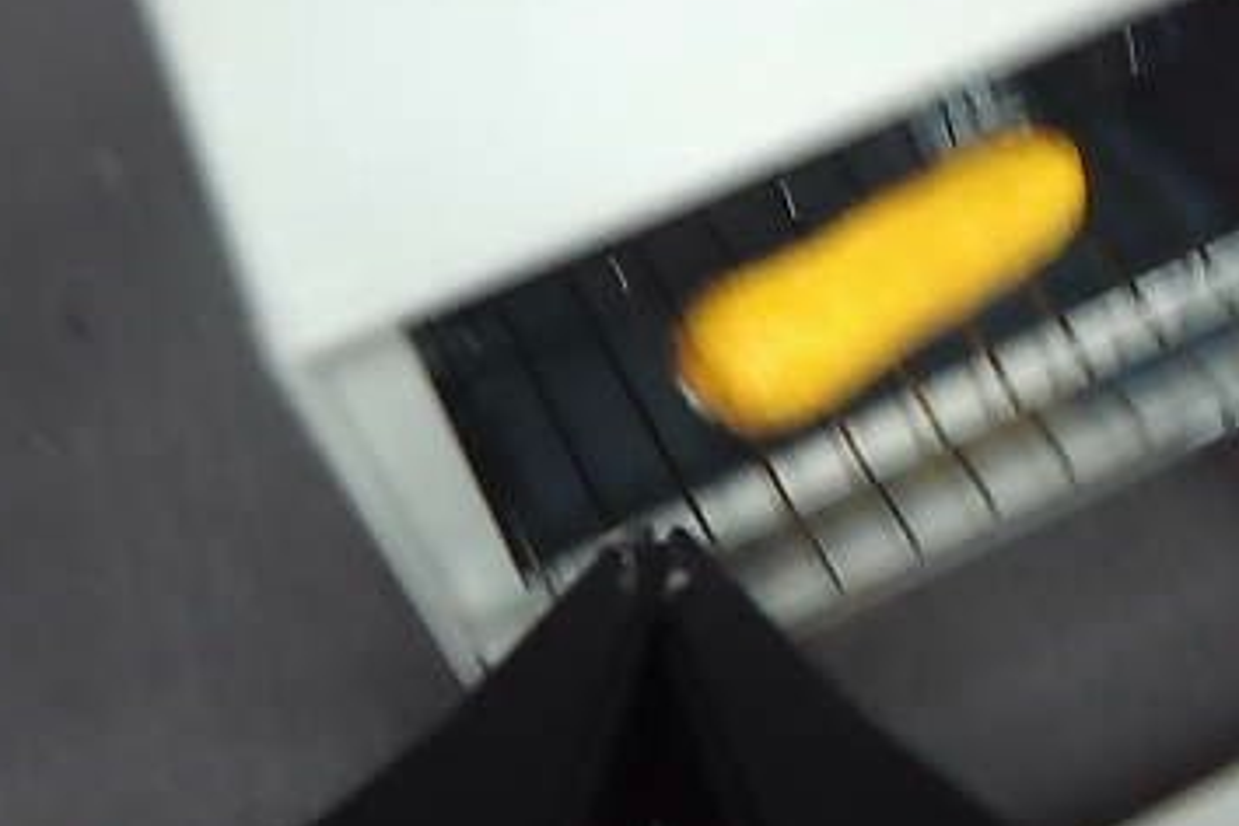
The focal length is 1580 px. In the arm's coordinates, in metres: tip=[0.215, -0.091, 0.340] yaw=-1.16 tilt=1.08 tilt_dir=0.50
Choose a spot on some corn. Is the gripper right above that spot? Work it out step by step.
Corn: at (880, 281)
Going straight down, the gripper lands: below the image
Error right in the image ≈ 0.024 m
Error up in the image ≈ 0.210 m
Image right, in the arm's axes = (cos(yaw), sin(yaw)) = (cos(-1.16), sin(-1.16)) = (0.399, -0.917)
Image up, in the arm's axes = (-sin(yaw), cos(yaw)) = (0.917, 0.399)
Move = error right * image right + error up * image up = 0.024 * (0.399, -0.917) + 0.210 * (0.917, 0.399) = (0.202, 0.062) m
New position = tip + move = (0.215, -0.091) + (0.202, 0.062) = (0.417, -0.029) m
Length of the move = sqrt(0.202^2 + 0.062^2) = 0.211 m
Lined up (within 0.02 m)? 0.211 >= 0.02, so no
